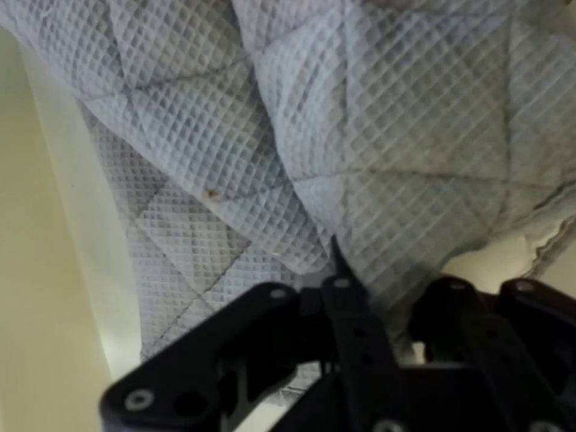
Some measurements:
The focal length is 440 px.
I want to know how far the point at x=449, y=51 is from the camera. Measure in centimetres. 13.8
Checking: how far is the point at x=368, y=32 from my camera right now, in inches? 5.4
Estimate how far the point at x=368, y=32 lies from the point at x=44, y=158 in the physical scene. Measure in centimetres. 32.7
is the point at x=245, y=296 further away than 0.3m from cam no
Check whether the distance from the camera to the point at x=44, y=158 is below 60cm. yes
